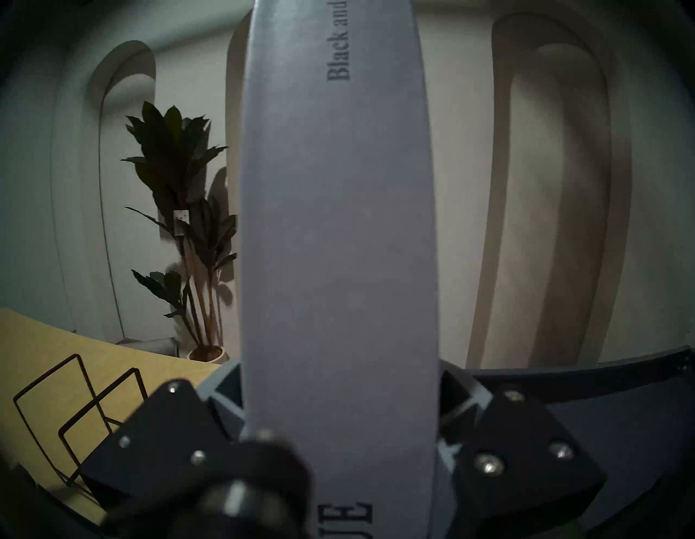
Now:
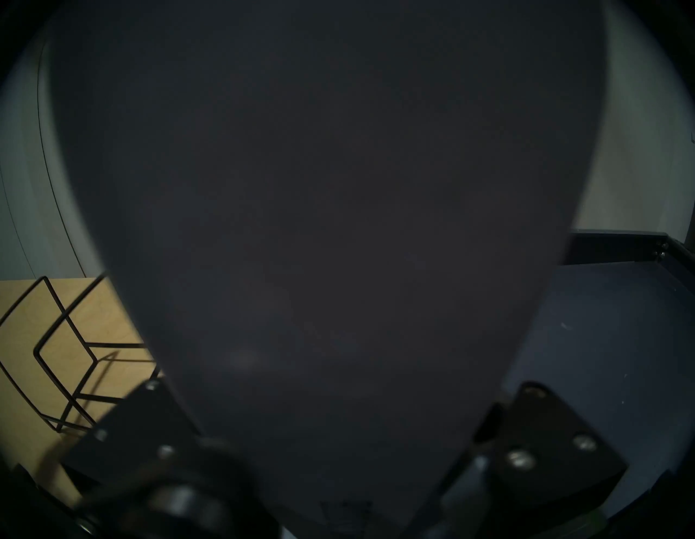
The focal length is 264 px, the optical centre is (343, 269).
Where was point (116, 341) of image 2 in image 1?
hidden
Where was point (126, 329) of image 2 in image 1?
hidden
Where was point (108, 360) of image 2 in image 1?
hidden
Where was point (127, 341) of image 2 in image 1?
hidden
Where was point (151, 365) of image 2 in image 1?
hidden
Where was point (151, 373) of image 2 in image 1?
hidden
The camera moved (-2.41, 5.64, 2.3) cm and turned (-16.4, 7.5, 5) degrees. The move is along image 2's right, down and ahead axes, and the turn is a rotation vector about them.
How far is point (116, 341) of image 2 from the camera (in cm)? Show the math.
Match in image 1: hidden, so can't triangulate
Depth by eye ≈ 33.6 cm
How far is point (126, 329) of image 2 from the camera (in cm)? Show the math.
Match in image 1: hidden, so can't triangulate
Depth by eye ≈ 35.7 cm
